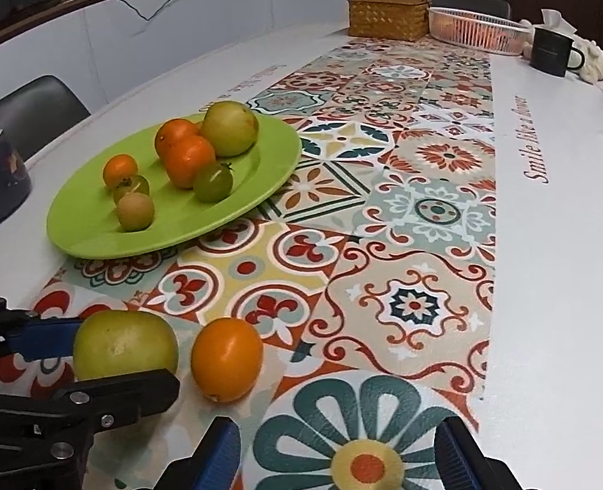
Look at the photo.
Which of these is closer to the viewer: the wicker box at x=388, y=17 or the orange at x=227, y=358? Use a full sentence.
Looking at the wicker box at x=388, y=17 and the orange at x=227, y=358, what sits nearer the lens is the orange.

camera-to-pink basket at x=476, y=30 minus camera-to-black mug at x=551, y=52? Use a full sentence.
Depth-wise, the pink basket at x=476, y=30 exceeds the black mug at x=551, y=52 by 0.098 meters.

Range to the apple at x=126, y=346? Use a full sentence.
The range from the camera to the apple at x=126, y=346 is 0.139 meters.

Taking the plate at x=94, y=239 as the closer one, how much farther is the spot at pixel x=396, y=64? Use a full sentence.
From the camera, the spot at pixel x=396, y=64 is more distant than the plate at x=94, y=239 by 0.329 meters.

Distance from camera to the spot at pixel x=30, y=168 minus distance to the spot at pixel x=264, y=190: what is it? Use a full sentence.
Relative to the spot at pixel x=264, y=190, the spot at pixel x=30, y=168 is further back by 0.179 meters.

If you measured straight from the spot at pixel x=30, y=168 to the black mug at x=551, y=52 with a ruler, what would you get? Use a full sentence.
Measured in 3D, the distance from the spot at pixel x=30, y=168 to the black mug at x=551, y=52 is 0.926 meters.

